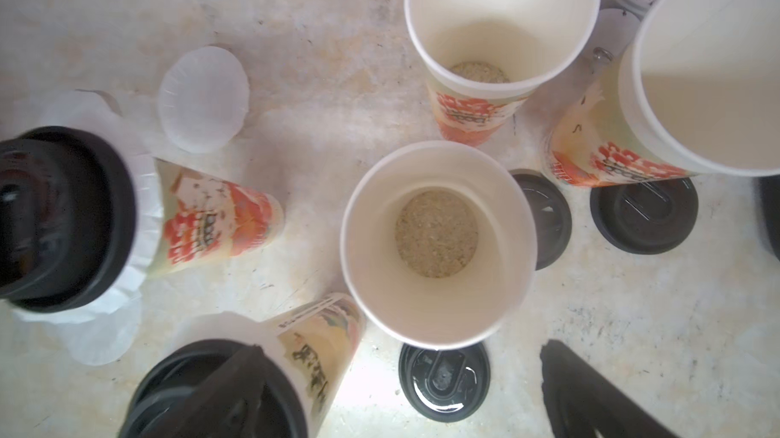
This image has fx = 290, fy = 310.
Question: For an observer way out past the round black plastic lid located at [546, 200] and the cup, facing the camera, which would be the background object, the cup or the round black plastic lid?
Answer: the cup

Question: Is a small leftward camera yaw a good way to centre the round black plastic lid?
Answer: no

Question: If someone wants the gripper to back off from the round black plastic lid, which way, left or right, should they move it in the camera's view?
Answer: left

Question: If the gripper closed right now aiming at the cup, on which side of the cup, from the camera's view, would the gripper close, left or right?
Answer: left

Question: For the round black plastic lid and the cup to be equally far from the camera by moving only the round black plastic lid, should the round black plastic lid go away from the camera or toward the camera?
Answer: toward the camera

